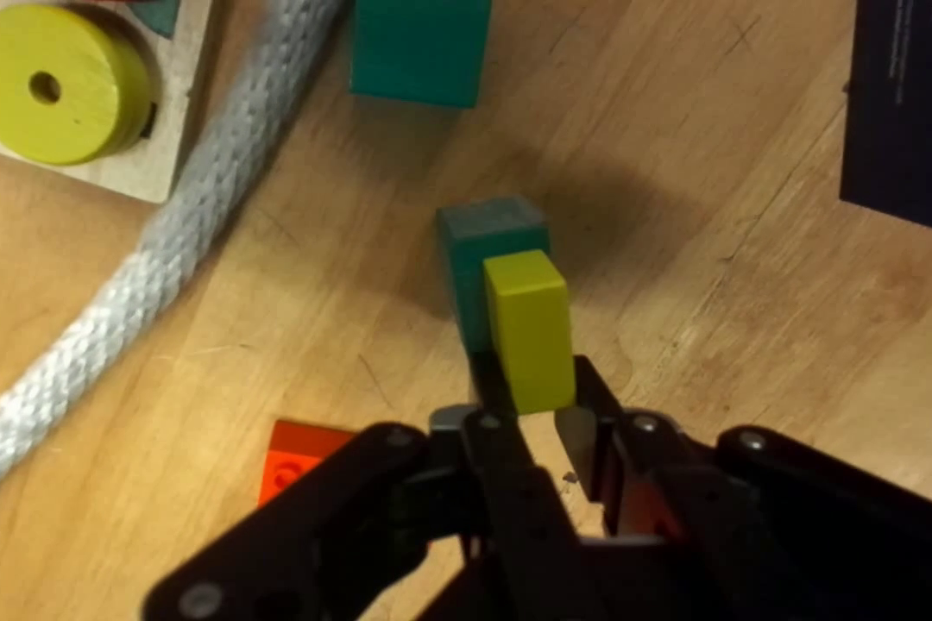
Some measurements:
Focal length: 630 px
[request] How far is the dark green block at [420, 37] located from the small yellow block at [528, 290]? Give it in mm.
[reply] 70
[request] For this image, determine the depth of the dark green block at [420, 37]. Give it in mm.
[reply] 160
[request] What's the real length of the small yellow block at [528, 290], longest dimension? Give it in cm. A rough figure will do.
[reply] 4
